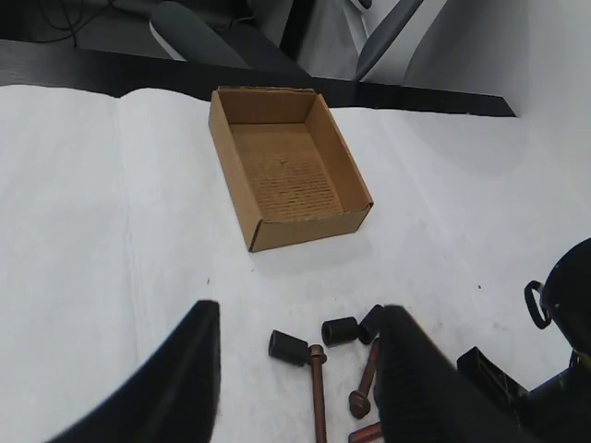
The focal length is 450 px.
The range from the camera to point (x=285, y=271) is three hundred eighty-two millimetres.
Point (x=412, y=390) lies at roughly eighty-seven millimetres from the camera.
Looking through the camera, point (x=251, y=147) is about four hundred sixty-four millimetres away.
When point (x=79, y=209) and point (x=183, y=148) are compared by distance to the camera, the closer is point (x=79, y=209).
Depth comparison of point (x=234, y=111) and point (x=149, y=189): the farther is point (x=234, y=111).
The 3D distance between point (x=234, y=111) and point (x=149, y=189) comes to one hundred thirty millimetres.
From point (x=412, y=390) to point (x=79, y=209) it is three hundred thirty-one millimetres.
